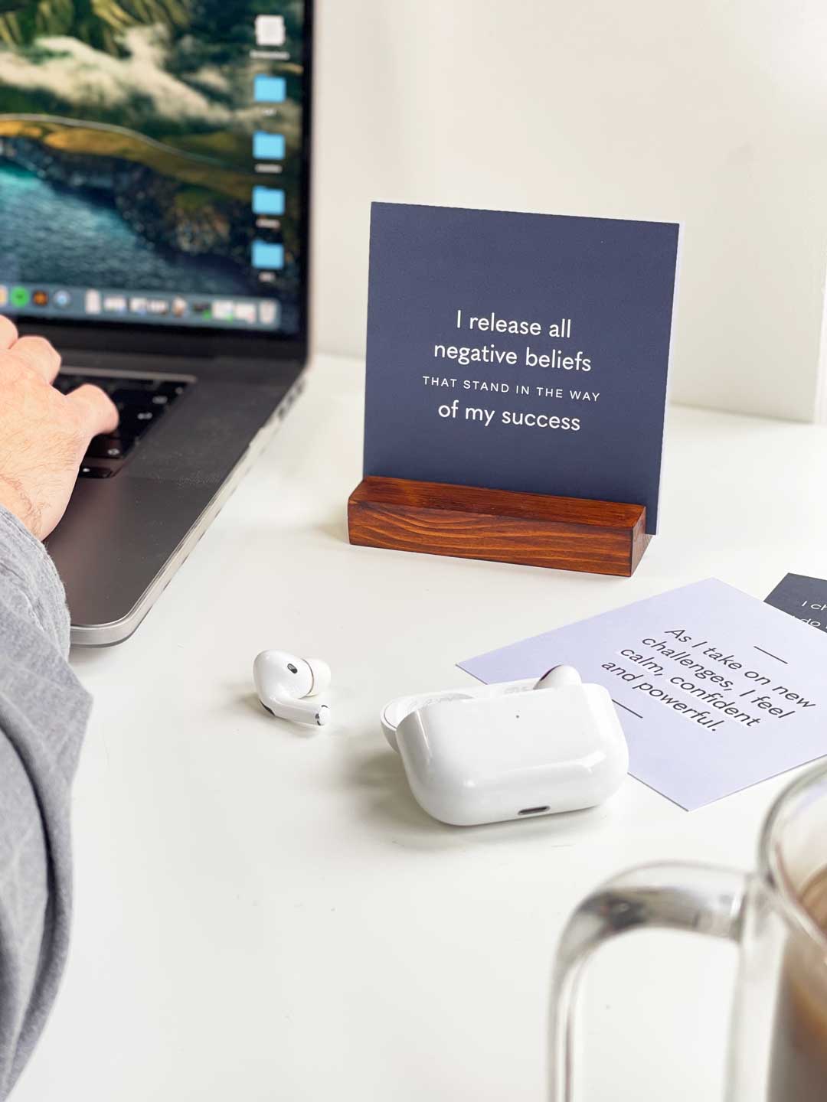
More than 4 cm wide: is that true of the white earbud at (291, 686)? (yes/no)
No.
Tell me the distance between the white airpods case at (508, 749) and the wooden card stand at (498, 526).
13.1 cm.
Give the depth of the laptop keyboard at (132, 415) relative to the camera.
65.1 cm.
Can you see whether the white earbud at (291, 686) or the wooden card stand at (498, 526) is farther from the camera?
The wooden card stand.
